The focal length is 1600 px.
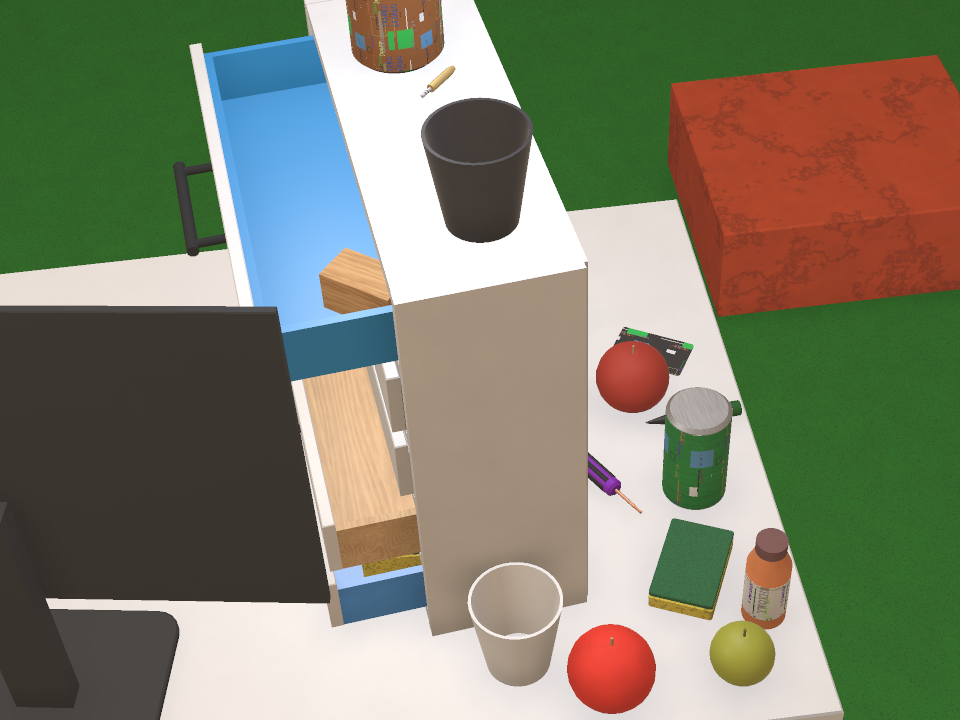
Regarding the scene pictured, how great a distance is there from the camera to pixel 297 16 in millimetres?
3846

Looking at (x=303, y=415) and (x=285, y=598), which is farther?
(x=303, y=415)

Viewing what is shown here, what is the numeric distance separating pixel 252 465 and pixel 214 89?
422 mm

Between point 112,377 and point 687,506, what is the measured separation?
666 millimetres

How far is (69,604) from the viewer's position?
1606mm

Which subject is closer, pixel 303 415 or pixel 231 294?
pixel 303 415

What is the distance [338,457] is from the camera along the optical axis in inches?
62.65

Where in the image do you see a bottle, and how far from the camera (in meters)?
(767, 580), 1.491 meters

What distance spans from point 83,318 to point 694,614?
2.244ft

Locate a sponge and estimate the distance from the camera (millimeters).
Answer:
(691, 569), 1570 millimeters

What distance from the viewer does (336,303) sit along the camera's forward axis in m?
1.36

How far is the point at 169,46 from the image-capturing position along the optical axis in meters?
3.78

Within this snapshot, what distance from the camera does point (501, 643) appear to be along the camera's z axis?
144.7 cm

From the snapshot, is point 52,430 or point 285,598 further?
point 285,598

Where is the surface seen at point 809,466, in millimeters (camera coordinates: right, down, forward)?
(567, 183, 2751)

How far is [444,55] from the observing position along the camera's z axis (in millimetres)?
1493

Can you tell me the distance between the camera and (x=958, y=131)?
120.55 inches

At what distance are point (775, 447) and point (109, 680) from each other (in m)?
1.54

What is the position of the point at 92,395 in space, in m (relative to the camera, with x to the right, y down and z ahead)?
(-0.300, 0.028, 1.239)
